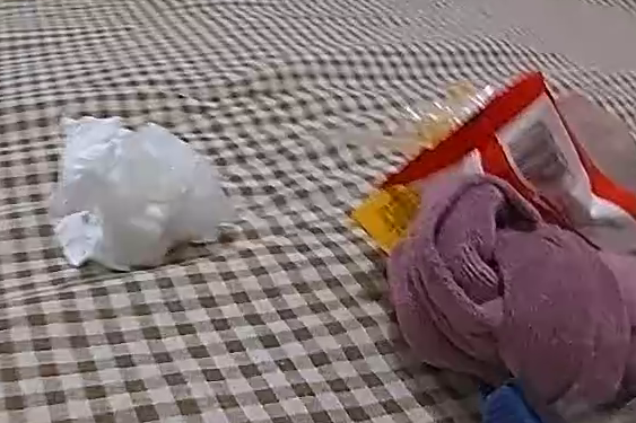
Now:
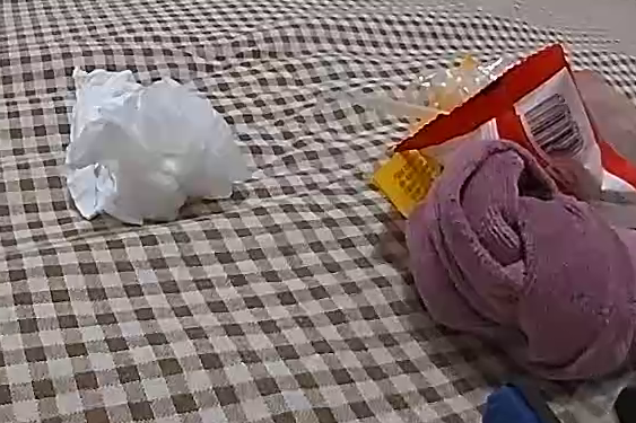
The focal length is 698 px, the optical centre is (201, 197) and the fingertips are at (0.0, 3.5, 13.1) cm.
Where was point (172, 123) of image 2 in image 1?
[154, 169]
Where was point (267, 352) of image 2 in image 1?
[245, 396]
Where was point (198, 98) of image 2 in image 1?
[183, 142]
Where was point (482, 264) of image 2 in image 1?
[458, 303]
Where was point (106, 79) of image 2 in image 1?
[93, 126]
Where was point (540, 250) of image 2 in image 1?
[518, 286]
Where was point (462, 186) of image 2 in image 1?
[437, 224]
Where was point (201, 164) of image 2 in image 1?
[184, 208]
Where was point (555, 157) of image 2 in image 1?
[541, 185]
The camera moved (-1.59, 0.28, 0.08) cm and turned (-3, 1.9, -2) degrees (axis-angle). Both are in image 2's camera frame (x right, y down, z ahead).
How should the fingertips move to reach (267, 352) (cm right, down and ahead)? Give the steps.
In image 1: (245, 396)
Lens distortion: small
With the camera's turn undone = (245, 396) rotated by (3, -1.9, 2) degrees = (215, 358)
Disparity in x = 215 − 267 = -52 px
Pixels from centre = 215 − 201 = 14 px
Depth = (focal length × move right − pixels from centre × move ahead) ÷ disparity = (698 × (-1.59) − 14 × 0.08) ÷ (-52) = (-1109.82 − 1.12) ÷ (-52) = -1110.94 ÷ (-52) = 21.4 cm
Right of the camera = (x − centre x) × depth ÷ focal length = (267 − 201) × 21.4 ÷ 698 = 2.0 cm
Down from the camera = (y − centre y) × depth ÷ focal length = (352 − 197) × 21.4 ÷ 698 = 4.8 cm
From the fingertips = (right, down, depth) − fingertips = (2.0, 4.8, 21.4) − (0.0, 3.5, 13.1) = (2.0, 1.3, 8.3) cm
Between the fingers? no
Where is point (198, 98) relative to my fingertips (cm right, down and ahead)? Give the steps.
In image 1: (183, 142)
Lens distortion: small
With the camera's turn undone = (183, 142) rotated by (3, -1.9, 2) degrees = (162, 104)
Disparity in x = 162 − 198 = -36 px
Pixels from centre = 162 − 201 = -39 px
Depth = (focal length × move right − pixels from centre × move ahead) ÷ disparity = (698 × (-1.59) − (-39) × 0.08) ÷ (-36) = (-1109.82 − (-3.12)) ÷ (-36) = -1106.7 ÷ (-36) = 30.7 cm
Right of the camera = (x − centre x) × depth ÷ focal length = (198 − 201) × 30.7 ÷ 698 = -0.1 cm
Down from the camera = (y − centre y) × depth ÷ focal length = (98 − 197) × 30.7 ÷ 698 = -4.4 cm
From the fingertips = (right, down, depth) − fingertips = (-0.1, -4.4, 30.7) − (0.0, 3.5, 13.1) = (-0.1, -7.9, 17.6) cm
Between the fingers? no
